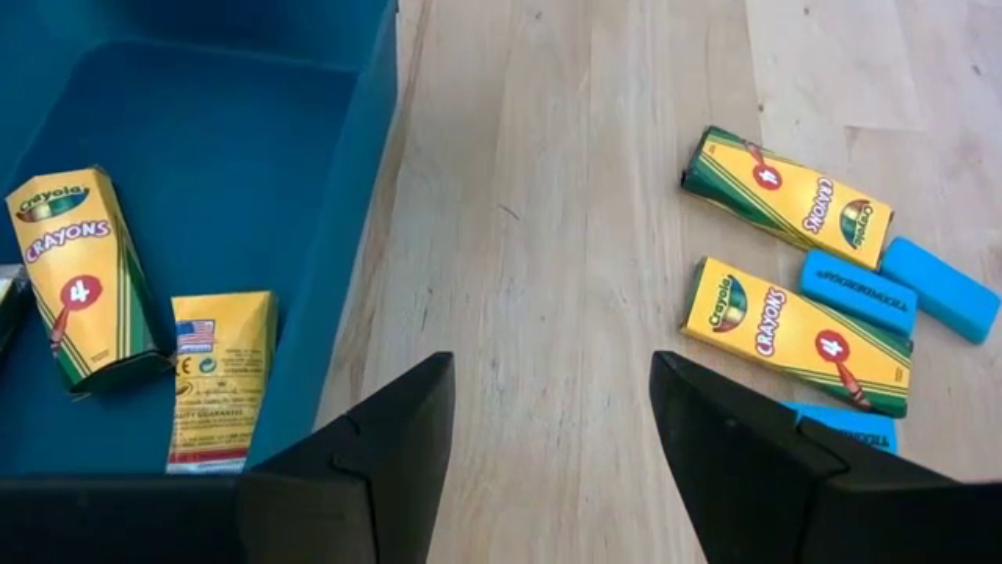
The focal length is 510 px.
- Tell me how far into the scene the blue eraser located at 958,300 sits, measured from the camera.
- The depth is 9.0 inches.
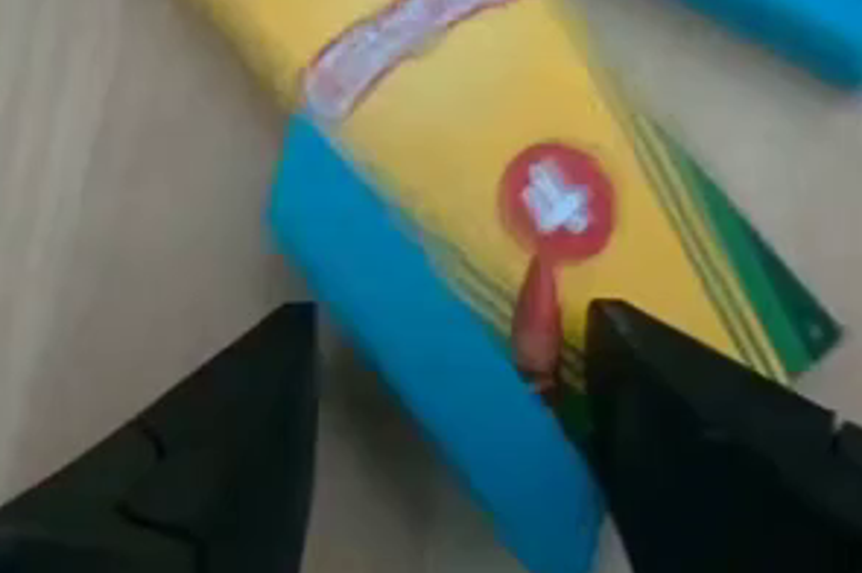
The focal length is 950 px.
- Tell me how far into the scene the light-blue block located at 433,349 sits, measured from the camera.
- The depth is 3.7 inches.
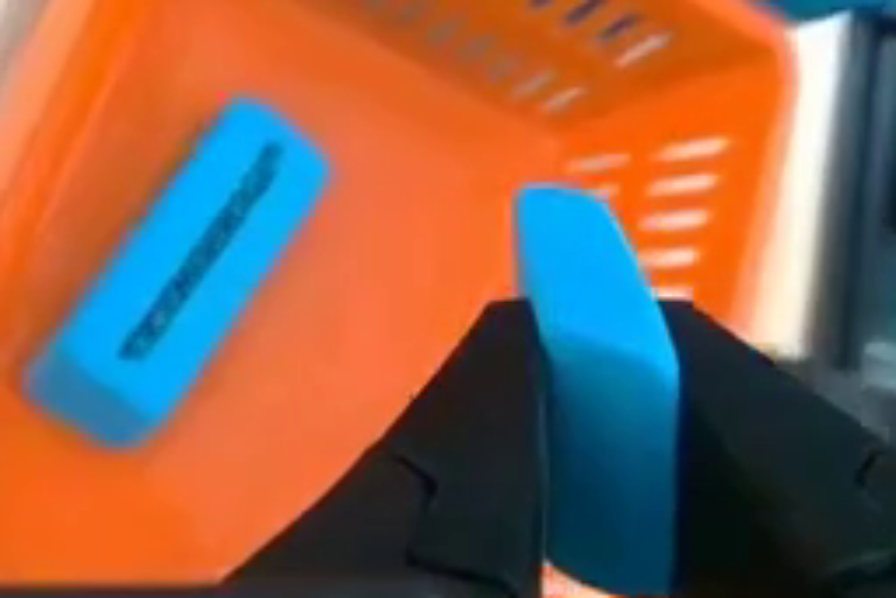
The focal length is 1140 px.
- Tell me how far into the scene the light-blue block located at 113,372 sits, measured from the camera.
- The depth is 6.8 inches.
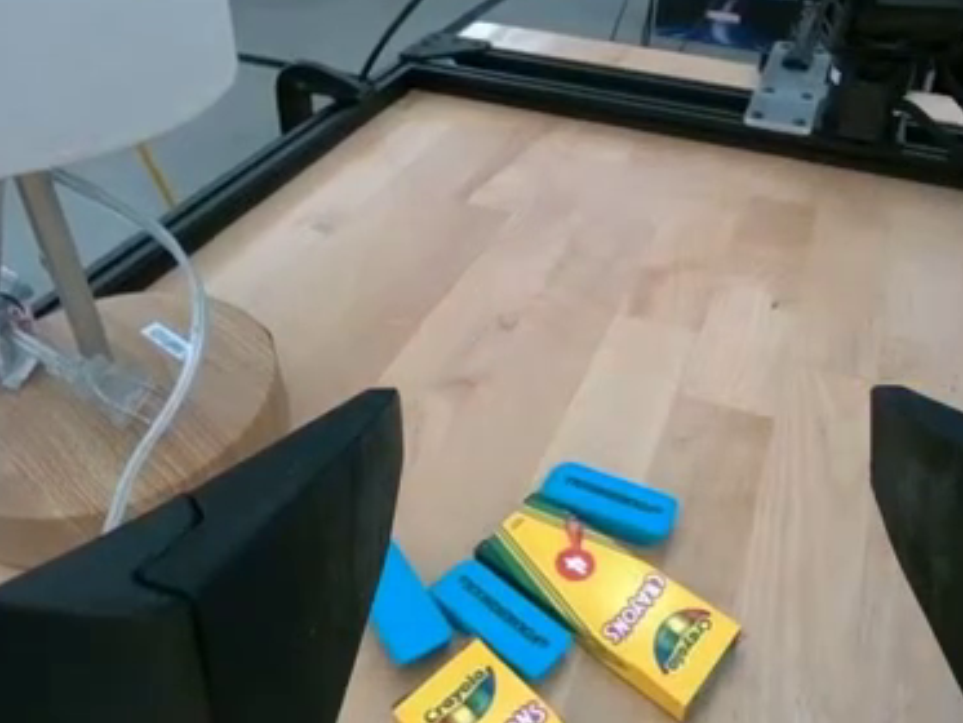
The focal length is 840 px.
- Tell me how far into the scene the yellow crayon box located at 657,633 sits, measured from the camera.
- The depth is 11.6 inches.
